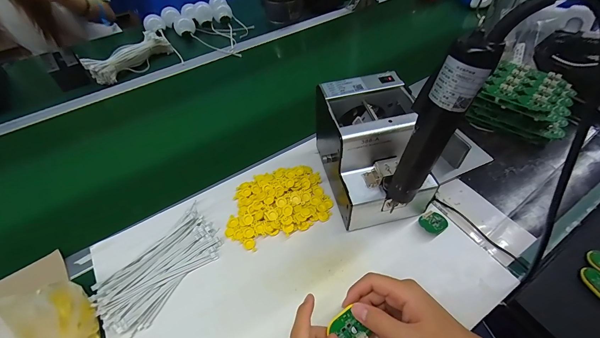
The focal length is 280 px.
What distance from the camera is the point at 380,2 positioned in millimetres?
939

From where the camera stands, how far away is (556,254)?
1.646 feet

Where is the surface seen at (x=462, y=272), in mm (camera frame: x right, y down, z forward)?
(223, 142, 389)

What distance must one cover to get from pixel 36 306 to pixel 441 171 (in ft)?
1.860

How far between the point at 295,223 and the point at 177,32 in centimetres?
73.4

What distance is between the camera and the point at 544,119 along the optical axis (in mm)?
486

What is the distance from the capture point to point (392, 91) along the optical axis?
16.69 inches

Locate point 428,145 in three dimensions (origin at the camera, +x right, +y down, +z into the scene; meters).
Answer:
(0.132, -0.025, 0.292)

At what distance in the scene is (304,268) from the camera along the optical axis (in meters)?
0.402

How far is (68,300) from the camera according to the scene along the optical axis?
33.5cm

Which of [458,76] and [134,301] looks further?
[134,301]

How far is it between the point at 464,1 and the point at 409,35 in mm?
191

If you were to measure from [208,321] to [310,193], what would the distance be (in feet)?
0.756

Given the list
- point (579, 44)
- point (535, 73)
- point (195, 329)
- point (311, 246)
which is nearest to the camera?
point (195, 329)

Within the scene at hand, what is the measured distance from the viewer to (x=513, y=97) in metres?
0.502

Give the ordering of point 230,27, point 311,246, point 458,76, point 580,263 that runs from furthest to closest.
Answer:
point 230,27, point 580,263, point 311,246, point 458,76

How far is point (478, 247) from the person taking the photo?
16.04 inches

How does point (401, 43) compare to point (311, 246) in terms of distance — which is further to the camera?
point (401, 43)

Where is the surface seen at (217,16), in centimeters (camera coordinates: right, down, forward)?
(-25.2, -46.8, 87.3)

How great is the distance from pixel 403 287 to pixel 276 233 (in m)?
0.193

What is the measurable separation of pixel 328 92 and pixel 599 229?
1.873 feet

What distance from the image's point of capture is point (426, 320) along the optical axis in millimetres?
294
